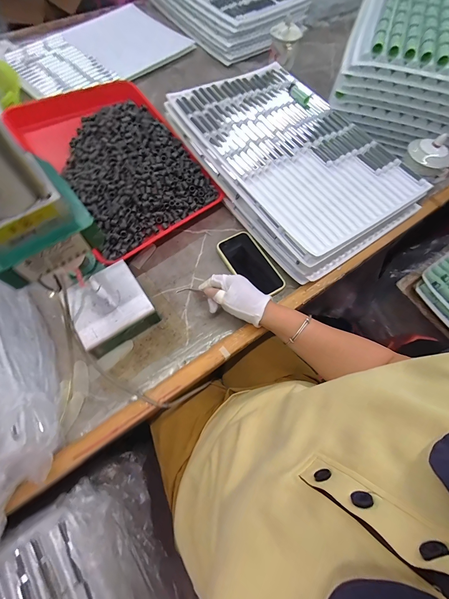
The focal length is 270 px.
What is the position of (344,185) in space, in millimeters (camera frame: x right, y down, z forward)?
(236, -225, 533)

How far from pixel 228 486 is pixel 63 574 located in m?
0.31

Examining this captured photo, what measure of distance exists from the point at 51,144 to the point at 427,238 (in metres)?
1.11

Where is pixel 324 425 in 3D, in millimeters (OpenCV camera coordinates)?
(90, 113, 244)

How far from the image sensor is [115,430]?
39.5 cm

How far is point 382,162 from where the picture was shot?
0.56m

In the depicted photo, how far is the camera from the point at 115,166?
0.57 meters

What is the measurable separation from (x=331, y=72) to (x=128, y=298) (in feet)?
3.12

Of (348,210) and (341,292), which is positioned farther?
(341,292)

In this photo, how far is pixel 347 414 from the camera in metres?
0.24

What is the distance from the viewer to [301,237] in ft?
1.52

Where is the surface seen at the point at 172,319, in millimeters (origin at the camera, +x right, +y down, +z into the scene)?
(-96, 36, 495)

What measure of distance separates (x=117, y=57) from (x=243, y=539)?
1.19m

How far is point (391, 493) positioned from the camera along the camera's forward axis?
16.5 centimetres

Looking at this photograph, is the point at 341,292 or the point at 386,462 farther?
the point at 341,292

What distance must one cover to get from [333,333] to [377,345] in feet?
0.22

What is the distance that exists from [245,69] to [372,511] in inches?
43.39

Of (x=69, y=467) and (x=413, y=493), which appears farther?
(x=69, y=467)

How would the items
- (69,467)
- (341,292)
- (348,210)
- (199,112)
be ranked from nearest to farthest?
(69,467)
(348,210)
(199,112)
(341,292)

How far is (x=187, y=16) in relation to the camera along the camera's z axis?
86.2 centimetres

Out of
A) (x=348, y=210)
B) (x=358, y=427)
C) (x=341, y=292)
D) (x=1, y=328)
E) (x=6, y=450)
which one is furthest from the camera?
(x=341, y=292)

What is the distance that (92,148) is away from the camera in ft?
1.89

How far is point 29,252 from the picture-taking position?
24.7cm
